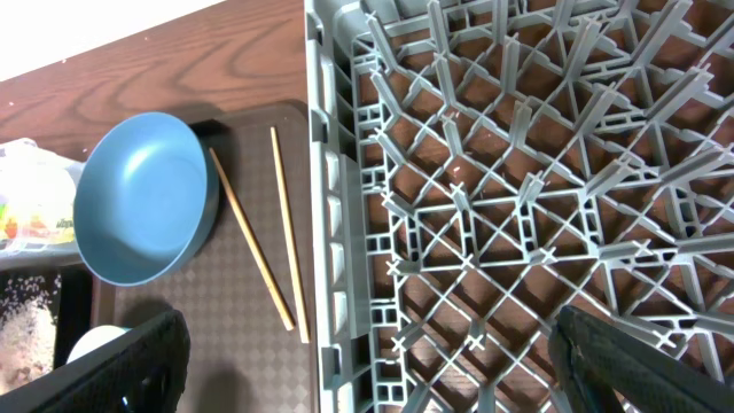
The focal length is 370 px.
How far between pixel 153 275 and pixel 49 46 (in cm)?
43.5

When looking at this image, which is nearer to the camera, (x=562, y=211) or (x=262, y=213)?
(x=562, y=211)

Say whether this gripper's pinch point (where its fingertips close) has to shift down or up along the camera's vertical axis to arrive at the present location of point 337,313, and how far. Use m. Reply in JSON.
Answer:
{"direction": "down", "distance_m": 0.051}

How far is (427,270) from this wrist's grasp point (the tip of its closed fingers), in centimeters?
25.4

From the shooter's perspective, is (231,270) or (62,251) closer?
(231,270)

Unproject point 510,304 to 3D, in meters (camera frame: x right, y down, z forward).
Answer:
(0.126, 0.085, 0.318)

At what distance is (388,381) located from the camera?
0.34 metres

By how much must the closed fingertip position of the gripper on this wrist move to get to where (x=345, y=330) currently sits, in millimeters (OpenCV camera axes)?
(-14, 67, 206)

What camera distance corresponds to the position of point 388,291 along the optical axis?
13.99 inches

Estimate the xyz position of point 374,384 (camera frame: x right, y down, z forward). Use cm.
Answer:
(1.0, 16.4, 33.8)

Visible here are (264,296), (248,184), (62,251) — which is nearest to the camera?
(264,296)

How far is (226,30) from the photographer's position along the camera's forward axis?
49.4 cm

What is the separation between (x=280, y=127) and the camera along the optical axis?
0.43 m

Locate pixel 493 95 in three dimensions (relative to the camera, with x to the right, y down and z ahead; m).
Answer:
(0.124, -0.104, 0.355)

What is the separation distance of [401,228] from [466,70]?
168 millimetres

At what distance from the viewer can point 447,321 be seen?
337mm

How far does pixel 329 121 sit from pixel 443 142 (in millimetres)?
112

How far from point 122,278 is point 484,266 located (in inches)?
15.47

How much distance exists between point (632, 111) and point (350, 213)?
0.25 m

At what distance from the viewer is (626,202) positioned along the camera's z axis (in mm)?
301

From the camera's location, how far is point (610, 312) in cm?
28.8

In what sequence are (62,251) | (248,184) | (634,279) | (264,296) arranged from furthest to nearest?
1. (62,251)
2. (248,184)
3. (264,296)
4. (634,279)

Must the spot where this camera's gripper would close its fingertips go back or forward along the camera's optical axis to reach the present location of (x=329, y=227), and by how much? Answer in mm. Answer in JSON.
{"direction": "forward", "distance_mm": 202}

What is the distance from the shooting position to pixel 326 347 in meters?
0.27

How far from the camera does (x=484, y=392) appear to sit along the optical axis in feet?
1.00

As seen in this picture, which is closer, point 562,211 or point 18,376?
point 562,211

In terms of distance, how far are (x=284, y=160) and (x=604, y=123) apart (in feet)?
1.03
